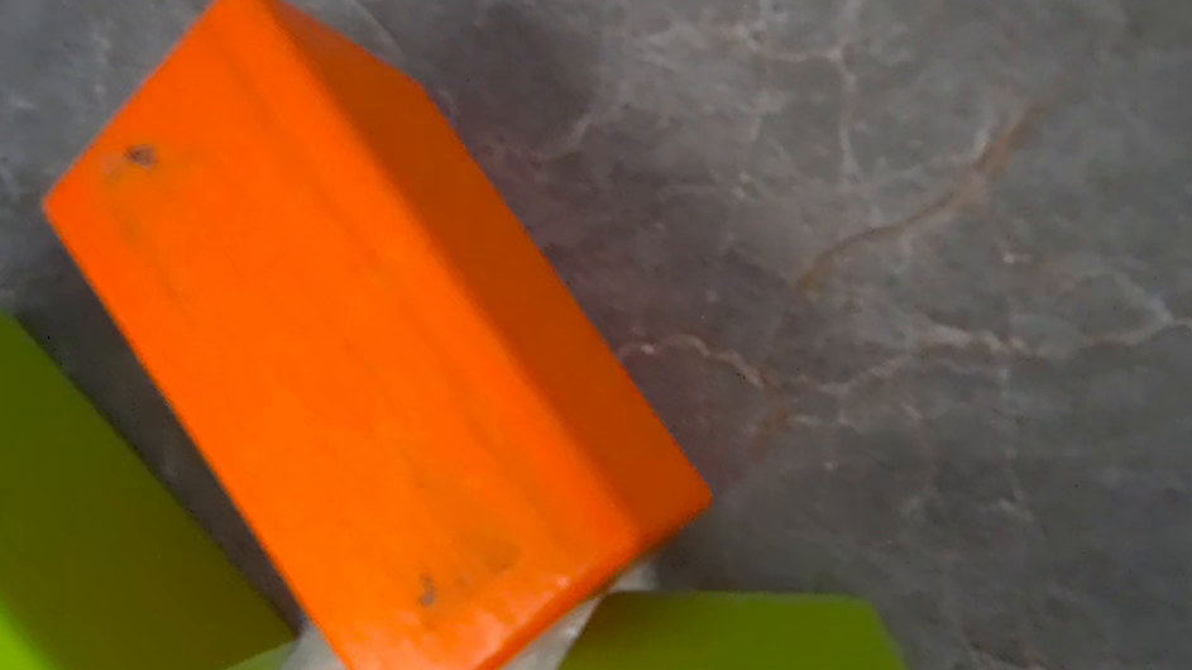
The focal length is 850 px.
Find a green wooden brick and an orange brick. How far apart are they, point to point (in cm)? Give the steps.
Green wooden brick: at (4, 627), depth ≈ 8.4 cm
Orange brick: at (443, 454), depth ≈ 7.4 cm
Difference across the image ≈ 4.9 cm
Depth difference = 8.4 − 7.4 = 1.0 cm
Straight-line distance = √(difference across the image² + depth difference²) = √(4.9² + 1.0²) = 5.0 cm
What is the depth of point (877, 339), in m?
0.095
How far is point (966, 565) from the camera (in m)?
0.095
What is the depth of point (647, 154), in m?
0.099
